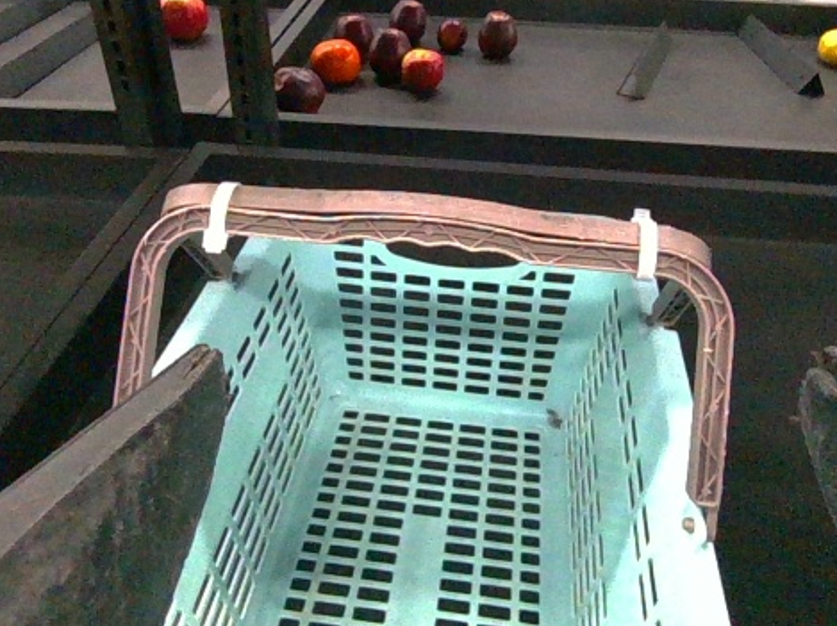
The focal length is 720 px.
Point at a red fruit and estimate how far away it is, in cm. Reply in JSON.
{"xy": [423, 66], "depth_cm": 122.5}
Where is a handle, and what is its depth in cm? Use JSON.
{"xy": [261, 213], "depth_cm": 31.7}
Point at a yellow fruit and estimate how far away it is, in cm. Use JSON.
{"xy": [836, 43], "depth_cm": 139.7}
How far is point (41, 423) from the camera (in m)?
0.542
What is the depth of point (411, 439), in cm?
59.6
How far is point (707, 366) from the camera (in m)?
0.304
